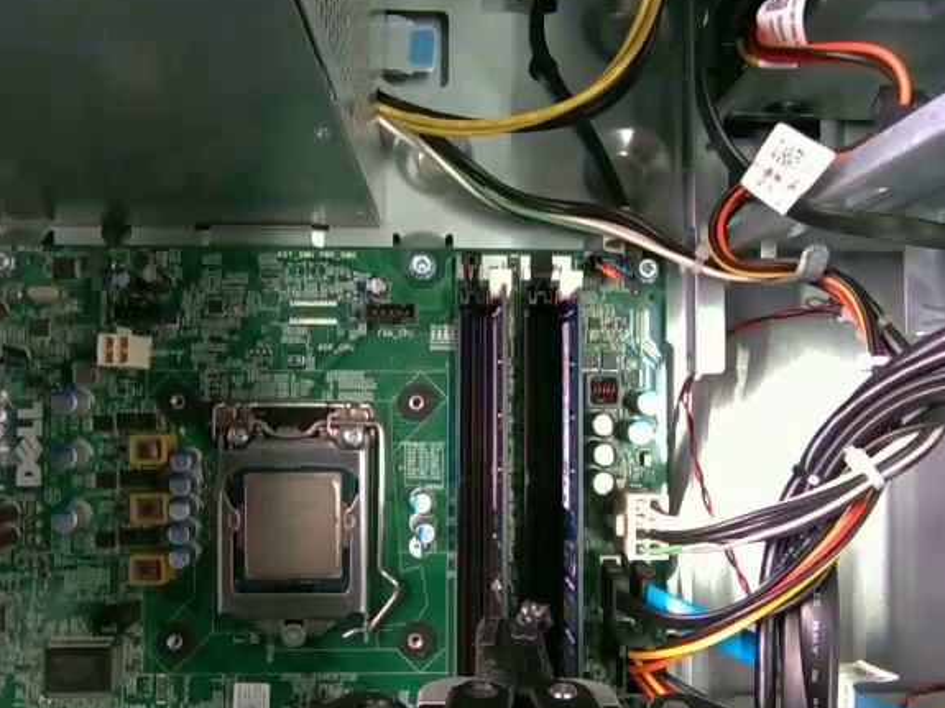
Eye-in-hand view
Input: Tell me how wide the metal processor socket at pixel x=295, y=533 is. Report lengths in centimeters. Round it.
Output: 5 centimeters
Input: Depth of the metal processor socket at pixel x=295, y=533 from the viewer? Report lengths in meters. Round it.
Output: Somewhere near 0.20 meters.
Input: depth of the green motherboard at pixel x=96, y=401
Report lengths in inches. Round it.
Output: It's about 8 inches away.
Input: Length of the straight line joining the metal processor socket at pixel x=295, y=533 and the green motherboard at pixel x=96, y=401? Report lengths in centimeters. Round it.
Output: My estimate is 8 centimeters.
